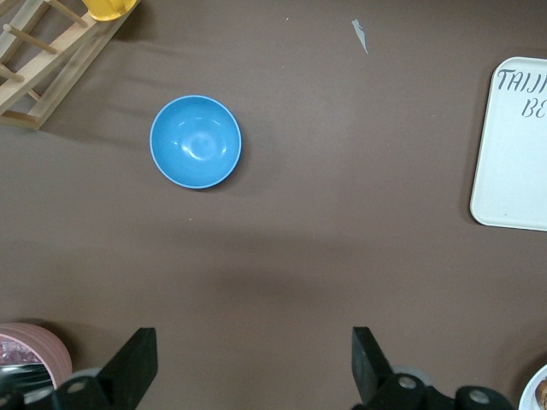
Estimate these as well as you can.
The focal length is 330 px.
To be in line with the blue bowl at [194, 132], the fingertips should slide 0.118 meters left.
To line the gripper up with the blue bowl at [194, 132] in its own frame, it must move 0.150 meters up.
